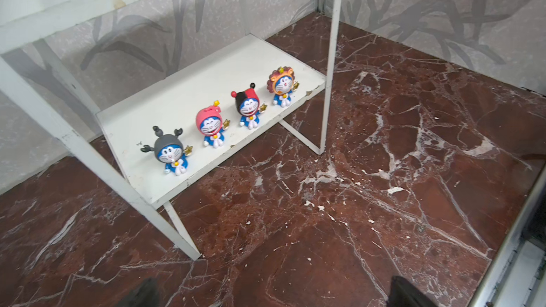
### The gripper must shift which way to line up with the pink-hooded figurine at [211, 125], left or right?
Left

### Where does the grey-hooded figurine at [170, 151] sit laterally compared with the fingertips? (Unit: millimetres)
Left by 105 millimetres

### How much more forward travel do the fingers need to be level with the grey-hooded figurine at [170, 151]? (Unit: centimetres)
16.2 centimetres

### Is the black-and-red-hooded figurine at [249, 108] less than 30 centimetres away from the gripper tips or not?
Yes

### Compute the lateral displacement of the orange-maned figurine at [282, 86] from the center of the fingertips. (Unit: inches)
Right by 0.6 inches

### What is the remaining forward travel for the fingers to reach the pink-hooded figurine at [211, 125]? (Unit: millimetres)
191 millimetres

